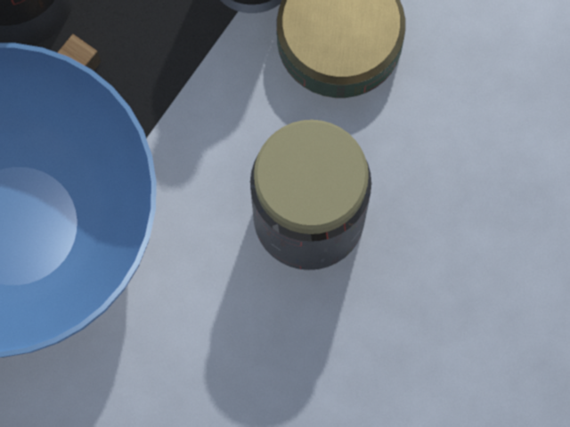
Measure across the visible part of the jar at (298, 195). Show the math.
Real span ≈ 7.1 cm
Opposite edges: (251, 195), (370, 195)
Span in the image = 370 - 251 = 119 px
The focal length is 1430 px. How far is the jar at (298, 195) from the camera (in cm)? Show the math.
Distance = focal length * real span / span in the image = 1430 * 7.1 / 119 = 85.3 cm
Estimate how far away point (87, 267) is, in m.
0.919
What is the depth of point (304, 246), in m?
0.861
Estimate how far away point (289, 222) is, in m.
0.830
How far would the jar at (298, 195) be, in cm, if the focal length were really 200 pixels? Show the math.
Distance = focal length * real span / span in the image = 200 * 7.1 / 119 = 11.9 cm
